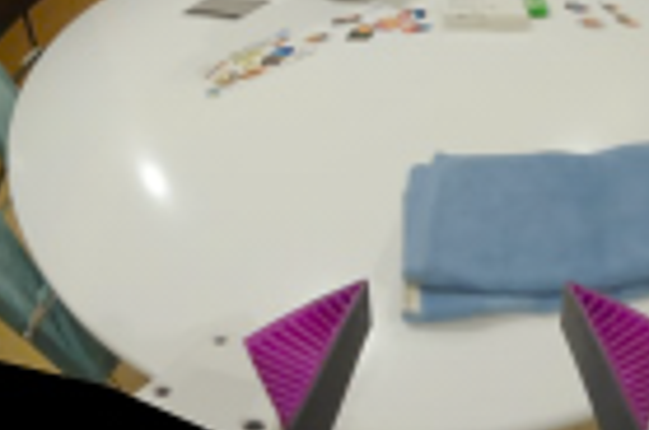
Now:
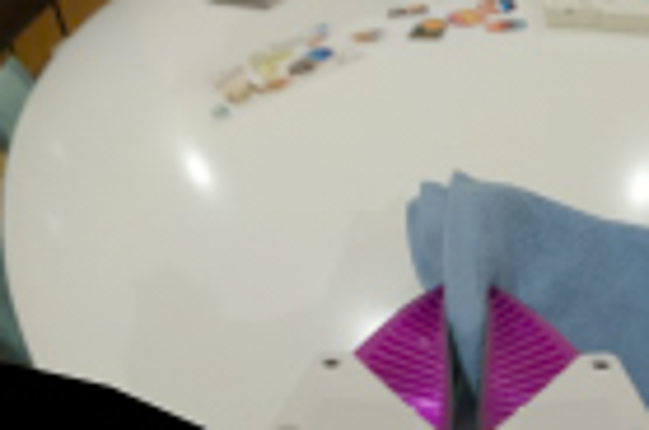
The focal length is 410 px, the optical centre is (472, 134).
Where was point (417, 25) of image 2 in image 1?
[353, 30]
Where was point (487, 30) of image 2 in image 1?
[403, 32]
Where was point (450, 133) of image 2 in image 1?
[373, 96]
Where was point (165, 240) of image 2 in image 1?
[181, 172]
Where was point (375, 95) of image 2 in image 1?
[324, 76]
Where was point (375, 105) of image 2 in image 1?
[325, 82]
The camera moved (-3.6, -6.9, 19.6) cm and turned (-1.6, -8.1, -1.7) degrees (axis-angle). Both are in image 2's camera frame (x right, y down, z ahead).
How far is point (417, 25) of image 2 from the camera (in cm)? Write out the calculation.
In image 1: (353, 30)
Lens distortion: small
With the camera's turn undone = (353, 30) rotated by (1.6, 8.1, 1.7) degrees = (416, 18)
Parallax in y = 18 − 25 = -7 px, too small to triangulate
Depth ≈ 53.6 cm
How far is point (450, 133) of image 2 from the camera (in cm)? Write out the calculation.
In image 1: (373, 96)
Lens distortion: small
With the camera's turn undone = (373, 96) rotated by (1.6, 8.1, 1.7) degrees = (434, 83)
Parallax in y = 83 − 133 = -50 px
Pixels from centre = 83 − 134 = -51 px
Depth = (focal length × move down − pixels from centre × move ahead) / parallax = (410 × (-6.9) − (-51) × 19.6) / (-50) = (-2829 − (-999.6)) / (-50) = -1829.4 / (-50) = 36.6 cm
